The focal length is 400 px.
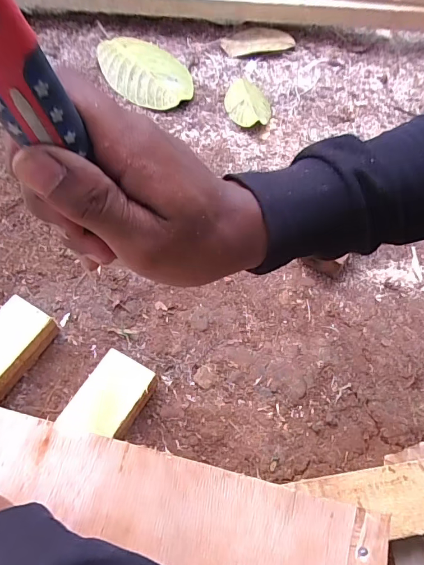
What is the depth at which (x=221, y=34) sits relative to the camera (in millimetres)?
765

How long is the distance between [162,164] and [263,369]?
328mm

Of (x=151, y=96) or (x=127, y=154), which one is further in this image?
(x=151, y=96)

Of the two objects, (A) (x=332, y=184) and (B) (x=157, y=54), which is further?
(B) (x=157, y=54)

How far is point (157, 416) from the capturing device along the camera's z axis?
16.80 inches

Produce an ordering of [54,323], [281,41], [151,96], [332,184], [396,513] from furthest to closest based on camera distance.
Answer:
[281,41]
[151,96]
[54,323]
[396,513]
[332,184]

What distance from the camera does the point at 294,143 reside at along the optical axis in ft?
2.079

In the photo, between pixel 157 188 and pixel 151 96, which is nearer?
pixel 157 188

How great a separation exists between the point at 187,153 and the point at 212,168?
1.441 ft

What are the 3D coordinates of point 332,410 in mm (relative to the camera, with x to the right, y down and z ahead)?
(130, 138, 432)

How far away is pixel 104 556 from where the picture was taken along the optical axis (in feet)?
0.719

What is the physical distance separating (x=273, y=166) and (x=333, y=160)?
394 mm

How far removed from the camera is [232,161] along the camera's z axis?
61.7 cm

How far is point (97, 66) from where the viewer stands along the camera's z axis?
0.716m

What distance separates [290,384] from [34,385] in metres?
0.282

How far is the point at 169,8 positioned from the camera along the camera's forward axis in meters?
0.774

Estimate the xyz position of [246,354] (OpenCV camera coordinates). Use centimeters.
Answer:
(4.0, 8.3, 46.0)

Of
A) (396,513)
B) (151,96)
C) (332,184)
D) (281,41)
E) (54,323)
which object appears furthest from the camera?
(281,41)

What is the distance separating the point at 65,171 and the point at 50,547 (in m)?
0.201

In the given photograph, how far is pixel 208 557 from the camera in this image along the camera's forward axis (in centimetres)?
28.4

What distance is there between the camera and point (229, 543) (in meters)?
0.288

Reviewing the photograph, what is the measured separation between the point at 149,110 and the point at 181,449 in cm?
53.4

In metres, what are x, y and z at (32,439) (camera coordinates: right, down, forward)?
(-0.143, 0.125, 0.319)
